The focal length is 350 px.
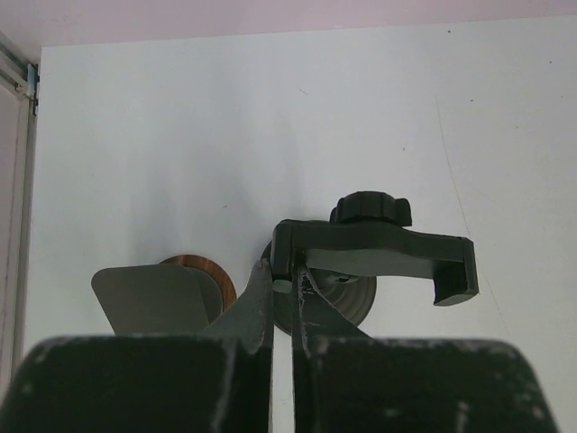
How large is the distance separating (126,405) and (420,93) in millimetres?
422

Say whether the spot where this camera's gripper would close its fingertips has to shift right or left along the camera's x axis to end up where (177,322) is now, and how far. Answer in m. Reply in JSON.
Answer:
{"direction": "left", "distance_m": 0.080}

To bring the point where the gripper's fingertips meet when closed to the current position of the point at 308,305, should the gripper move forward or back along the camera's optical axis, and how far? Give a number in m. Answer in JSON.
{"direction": "back", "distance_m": 0.054}

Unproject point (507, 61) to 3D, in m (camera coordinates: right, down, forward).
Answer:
(0.249, -0.182, 0.403)

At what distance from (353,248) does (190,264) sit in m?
0.24

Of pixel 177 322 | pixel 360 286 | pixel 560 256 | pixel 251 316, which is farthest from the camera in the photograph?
pixel 560 256

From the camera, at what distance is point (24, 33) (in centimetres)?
36.7

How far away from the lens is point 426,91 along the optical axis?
0.39 m

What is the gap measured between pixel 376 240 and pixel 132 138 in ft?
1.06

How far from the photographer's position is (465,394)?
3.0 centimetres

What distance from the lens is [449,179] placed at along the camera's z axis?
1.206 ft

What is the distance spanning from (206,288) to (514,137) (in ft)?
1.18

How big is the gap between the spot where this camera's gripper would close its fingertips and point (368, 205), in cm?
4.3

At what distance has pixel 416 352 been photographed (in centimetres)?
3.3

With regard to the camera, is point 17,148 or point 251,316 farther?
point 17,148

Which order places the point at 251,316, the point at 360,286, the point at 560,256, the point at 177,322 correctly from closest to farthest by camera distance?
the point at 251,316, the point at 177,322, the point at 360,286, the point at 560,256

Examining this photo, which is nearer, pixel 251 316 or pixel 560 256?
pixel 251 316

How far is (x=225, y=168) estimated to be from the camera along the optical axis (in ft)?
1.18

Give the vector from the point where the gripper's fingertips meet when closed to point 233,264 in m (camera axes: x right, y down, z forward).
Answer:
(-0.054, 0.026, 0.189)

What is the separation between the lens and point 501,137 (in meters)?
0.38

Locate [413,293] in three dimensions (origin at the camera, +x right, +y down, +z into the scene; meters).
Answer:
(0.118, 0.072, 0.340)

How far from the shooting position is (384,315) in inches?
13.16

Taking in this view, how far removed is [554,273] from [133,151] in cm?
44.4

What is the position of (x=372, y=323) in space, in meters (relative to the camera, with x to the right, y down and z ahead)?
(0.077, 0.098, 0.332)

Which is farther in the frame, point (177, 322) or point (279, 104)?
point (279, 104)

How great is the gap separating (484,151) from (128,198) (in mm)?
375

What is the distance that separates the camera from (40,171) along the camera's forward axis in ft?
1.15
